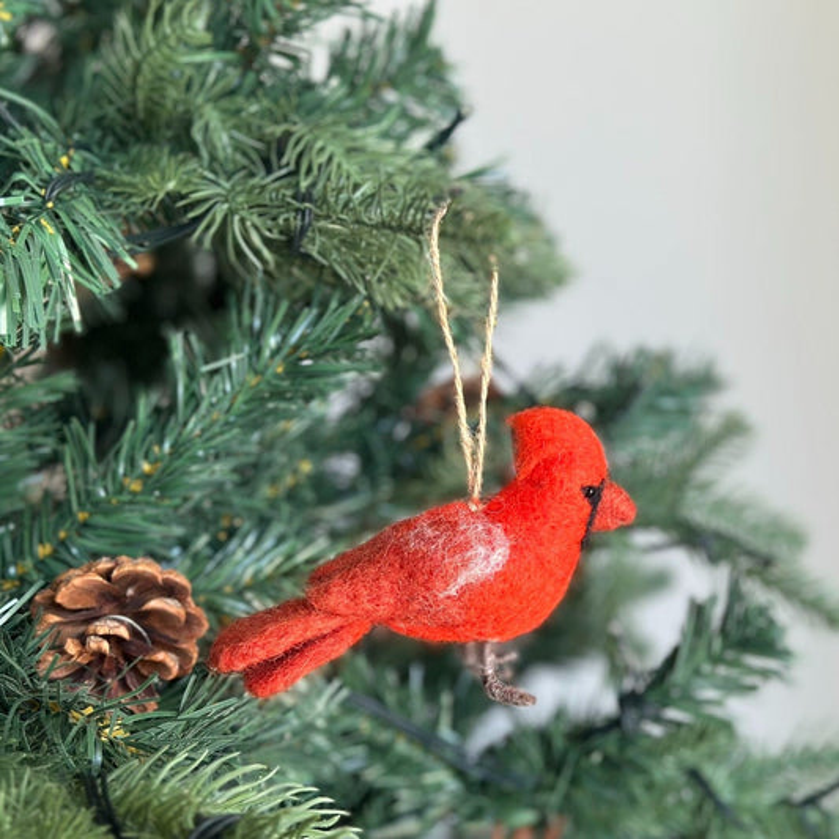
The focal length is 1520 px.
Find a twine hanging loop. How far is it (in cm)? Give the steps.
Position in the image: (466, 433)
Endpoints: (447, 203), (479, 506)
Size in the image = √((479 - 447)² + (506 - 203)²) = 305 px
Physical size ≈ 8.1 cm
Distance from the camera = focal length · physical size / size in the image = 1520 · 8.1 / 305 = 40.4 cm
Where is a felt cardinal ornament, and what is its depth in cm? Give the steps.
Position in the image: (449, 565)
Endpoints: (216, 669), (609, 480)
Size in the image = √((609 - 216)² + (669 - 480)²) = 436 px
Physical size ≈ 11.2 cm
Distance from the camera = focal length · physical size / size in the image = 1520 · 11.2 / 436 = 39.0 cm
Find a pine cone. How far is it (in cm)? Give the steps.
Position in the image: (120, 627)
Endpoints: (38, 622), (205, 632)
Size in the image = √((205 - 38)² + (632 - 622)²) = 167 px
Physical size ≈ 4.5 cm
Distance from the camera = focal length · physical size / size in the image = 1520 · 4.5 / 167 = 41.0 cm
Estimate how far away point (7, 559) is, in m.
0.440
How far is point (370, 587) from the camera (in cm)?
38.6
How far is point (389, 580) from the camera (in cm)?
38.6
